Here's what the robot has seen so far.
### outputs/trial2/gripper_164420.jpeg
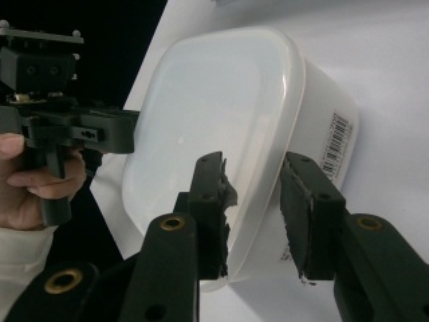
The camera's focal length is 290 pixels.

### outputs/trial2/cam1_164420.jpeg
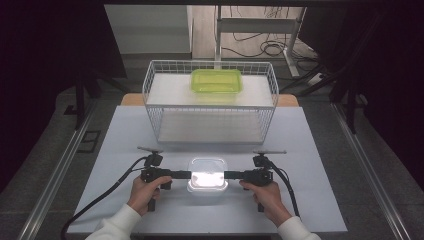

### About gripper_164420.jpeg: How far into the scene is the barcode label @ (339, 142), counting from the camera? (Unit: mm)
132 mm.

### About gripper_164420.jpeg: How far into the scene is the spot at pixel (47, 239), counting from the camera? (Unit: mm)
307 mm.

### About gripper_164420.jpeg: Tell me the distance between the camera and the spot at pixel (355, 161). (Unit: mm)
143 mm.

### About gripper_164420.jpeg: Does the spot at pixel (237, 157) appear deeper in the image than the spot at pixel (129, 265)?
Yes.

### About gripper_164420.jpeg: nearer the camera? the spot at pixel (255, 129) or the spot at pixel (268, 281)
The spot at pixel (255, 129).

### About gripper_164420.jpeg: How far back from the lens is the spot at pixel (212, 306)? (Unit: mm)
194 mm.

